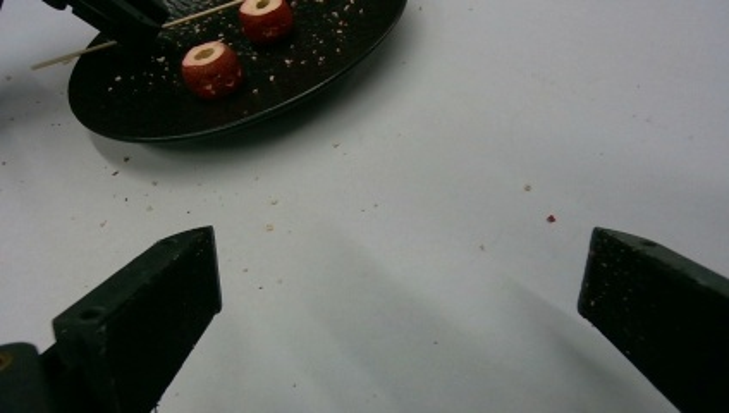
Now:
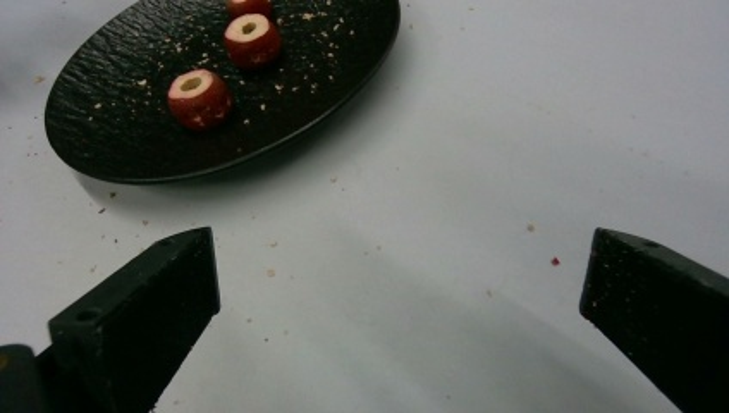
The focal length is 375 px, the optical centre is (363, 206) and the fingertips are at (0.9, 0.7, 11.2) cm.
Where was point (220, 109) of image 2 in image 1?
[231, 78]
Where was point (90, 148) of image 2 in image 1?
[107, 114]
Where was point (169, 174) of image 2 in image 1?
[178, 133]
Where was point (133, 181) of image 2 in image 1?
[143, 140]
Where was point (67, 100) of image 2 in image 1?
[90, 73]
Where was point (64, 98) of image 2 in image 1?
[87, 71]
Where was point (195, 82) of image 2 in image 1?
[209, 52]
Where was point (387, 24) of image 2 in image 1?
[393, 4]
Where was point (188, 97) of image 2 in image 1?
[200, 64]
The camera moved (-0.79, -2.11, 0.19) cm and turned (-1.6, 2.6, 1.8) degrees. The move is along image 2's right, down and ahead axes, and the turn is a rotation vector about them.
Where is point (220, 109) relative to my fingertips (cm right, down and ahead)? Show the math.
Match in image 1: (231, 78)
Lens distortion: small
Corrected for the turn = (231, 78) rotated by (1.6, -2.6, -1.8) degrees = (206, 68)
Disparity in y = 68 − 109 = -41 px
Pixels from centre = 68 − 206 = -138 px
Depth = (focal length × move down − pixels from centre × move ahead) ÷ disparity = (375 × (-2.11) − (-138) × 0.19) ÷ (-41) = (-791.25 − (-26.22)) ÷ (-41) = -765.03 ÷ (-41) = 18.7 cm
Right of the camera = (x − centre x) × depth ÷ focal length = (220 − 363) × 18.7 ÷ 375 = -7.1 cm
Down from the camera = (y − centre y) × depth ÷ focal length = (109 − 206) × 18.7 ÷ 375 = -4.8 cm
From the fingertips = (right, down, depth) − fingertips = (-7.1, -4.8, 18.7) − (0.9, 0.7, 11.2) = (-8.0, -5.5, 7.5) cm
Would the fingertips close on that exact spot? no
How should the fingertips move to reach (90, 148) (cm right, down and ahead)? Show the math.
Match in image 1: (107, 114)
Lens distortion: small
Corrected for the turn = (107, 114) rotated by (1.6, -2.6, -1.8) degrees = (76, 108)
Disparity in y = 108 − 148 = -40 px
Pixels from centre = 108 − 206 = -98 px
Depth = (focal length × move down − pixels from centre × move ahead) ÷ disparity = (375 × (-2.11) − (-98) × 0.19) ÷ (-40) = (-791.25 − (-18.62)) ÷ (-40) = -772.63 ÷ (-40) = 19.3 cm
Right of the camera ≈ -14.2 cm
Down from the camera ≈ -3.0 cm
From the fingertips = (right, down, depth) − fingertips = (-14.2, -3.0, 19.3) − (0.9, 0.7, 11.2) = (-15.1, -3.7, 8.1) cm
Would the fingertips close on that exact spot? no
